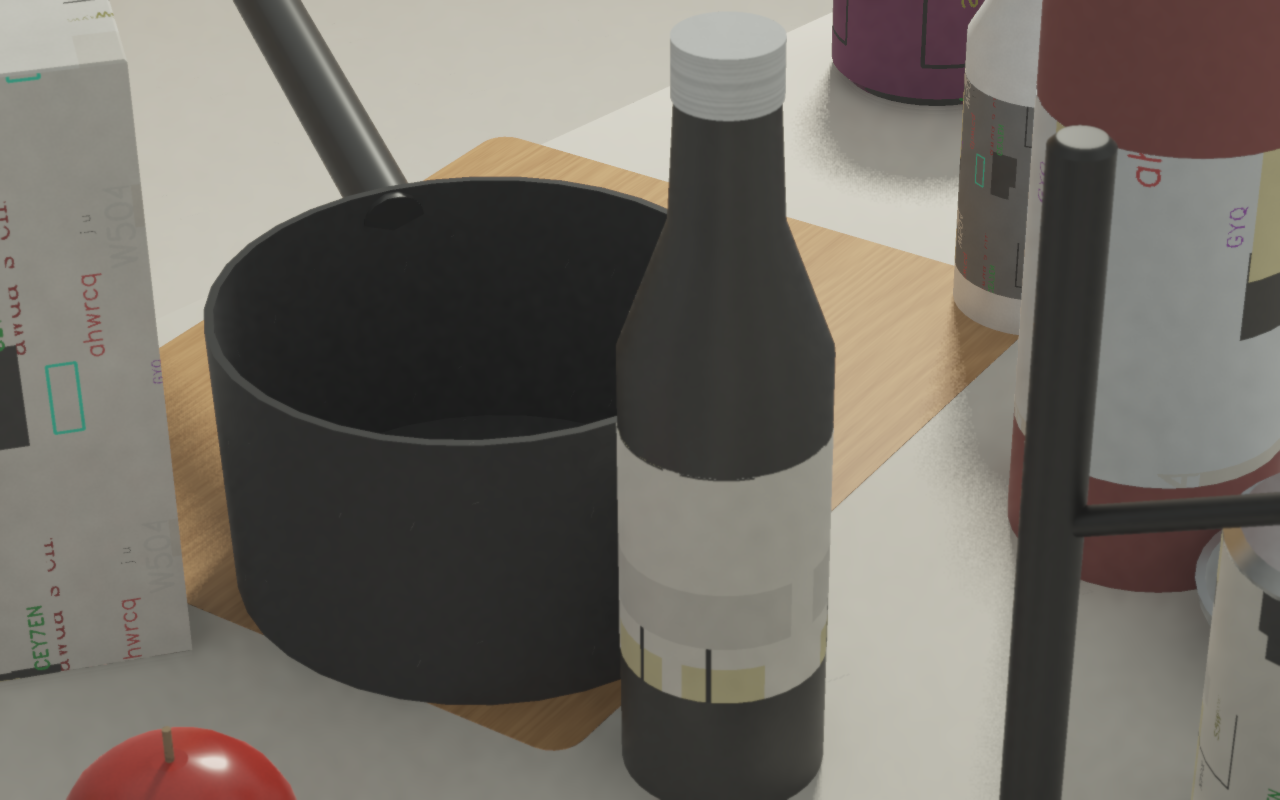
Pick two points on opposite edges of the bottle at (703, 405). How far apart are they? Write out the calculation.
Real size ~ 5.9 cm
Opposite edges: (617, 405), (833, 405)
Size in the image = 833 - 617 = 216 px
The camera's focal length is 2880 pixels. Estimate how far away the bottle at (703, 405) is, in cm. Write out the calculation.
Depth = focal length * real size / size in the image = 2880 * 5.9 / 216 = 78.7 cm
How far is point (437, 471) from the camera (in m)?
0.830
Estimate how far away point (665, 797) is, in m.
0.836
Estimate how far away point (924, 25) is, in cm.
120.7
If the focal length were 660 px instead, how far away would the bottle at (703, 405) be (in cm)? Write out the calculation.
Depth = focal length * real size / size in the image = 660 * 5.9 / 216 = 18.0 cm
